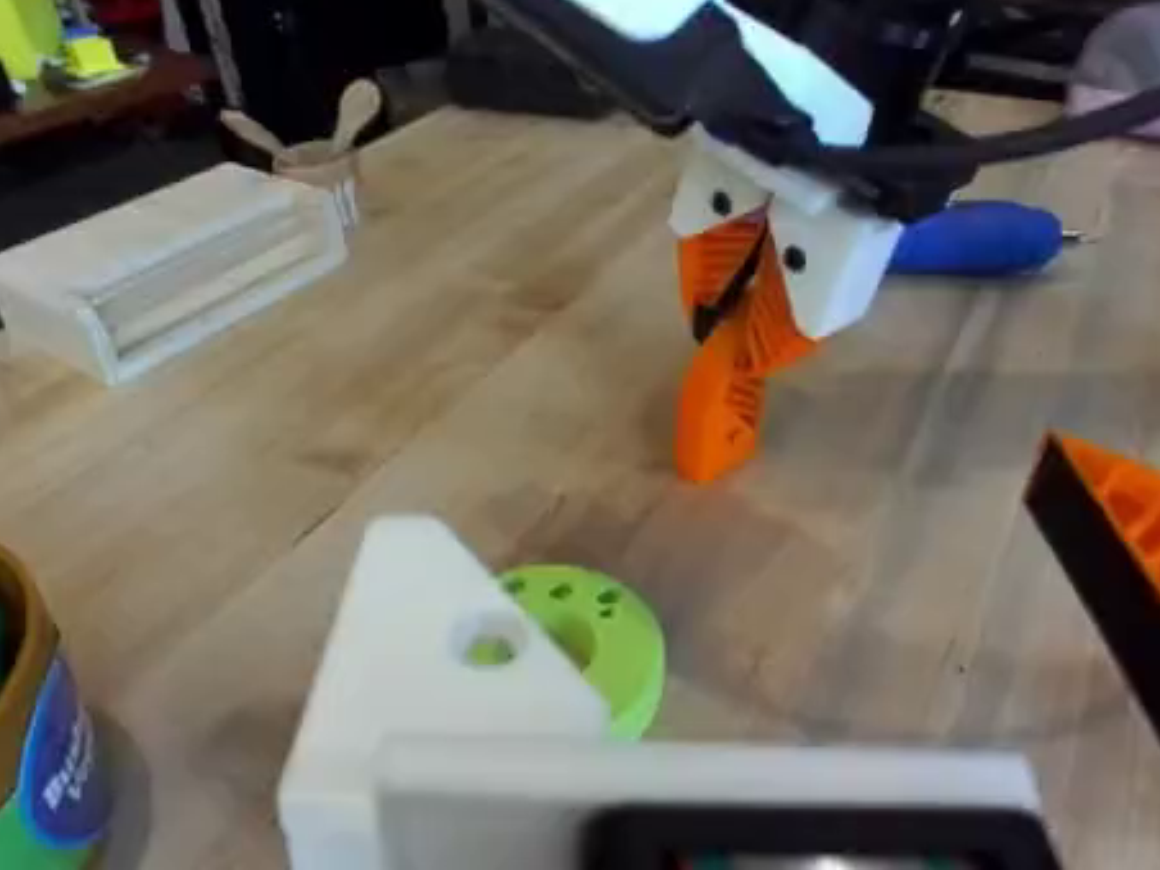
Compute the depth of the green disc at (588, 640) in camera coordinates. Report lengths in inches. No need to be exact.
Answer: 14 in.
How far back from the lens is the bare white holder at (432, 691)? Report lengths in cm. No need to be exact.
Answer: 10 cm.
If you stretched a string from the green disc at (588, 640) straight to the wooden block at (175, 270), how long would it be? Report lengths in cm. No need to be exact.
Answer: 39 cm.
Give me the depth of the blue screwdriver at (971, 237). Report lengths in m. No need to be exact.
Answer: 0.59 m.
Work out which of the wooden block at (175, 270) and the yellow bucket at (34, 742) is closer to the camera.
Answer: The yellow bucket.
